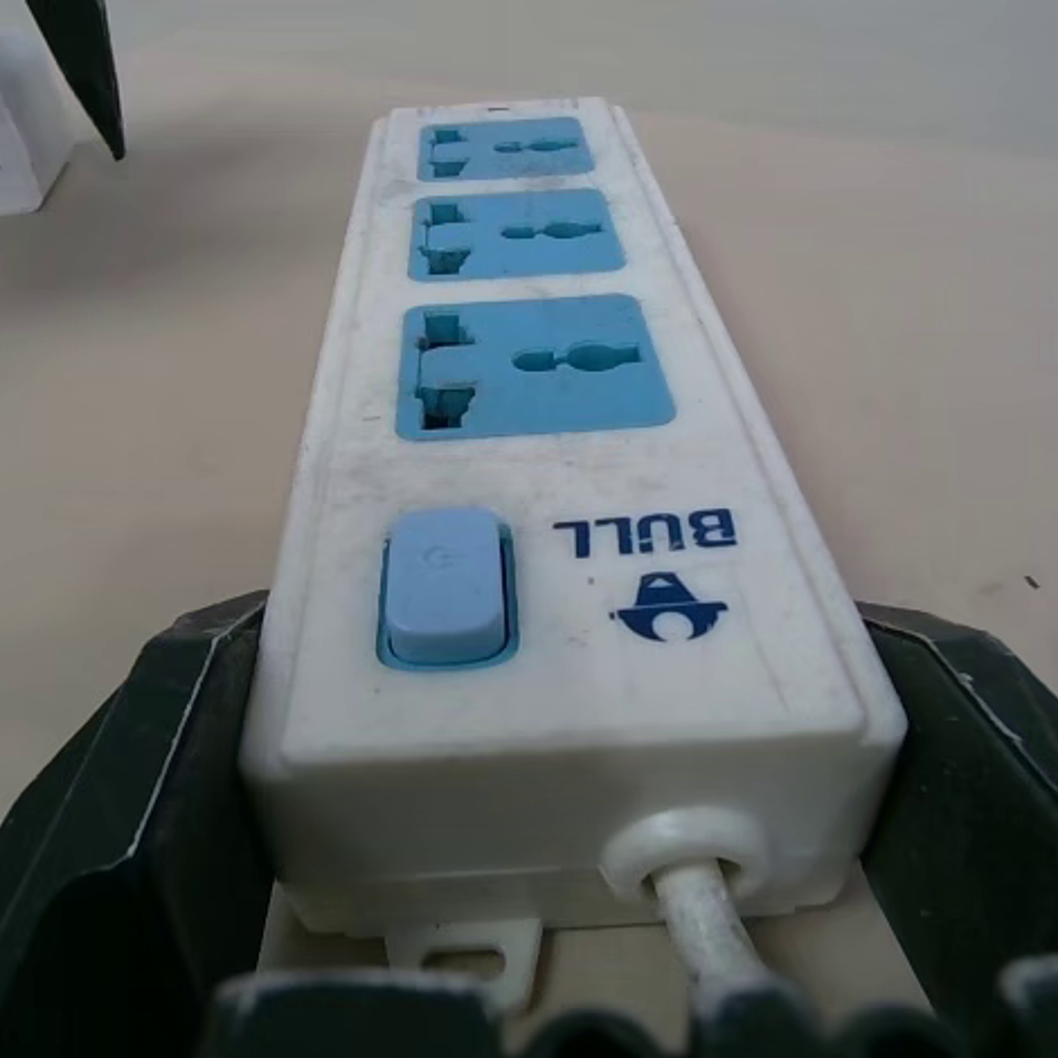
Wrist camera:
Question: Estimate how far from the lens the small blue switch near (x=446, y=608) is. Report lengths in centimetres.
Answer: 7.7 centimetres

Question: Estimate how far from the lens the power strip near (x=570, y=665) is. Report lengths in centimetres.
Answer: 7.6 centimetres

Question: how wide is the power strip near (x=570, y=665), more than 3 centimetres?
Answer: yep

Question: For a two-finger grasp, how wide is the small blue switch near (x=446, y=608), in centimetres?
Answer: 1.1 centimetres

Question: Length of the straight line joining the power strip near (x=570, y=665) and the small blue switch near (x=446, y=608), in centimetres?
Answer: 1.2 centimetres

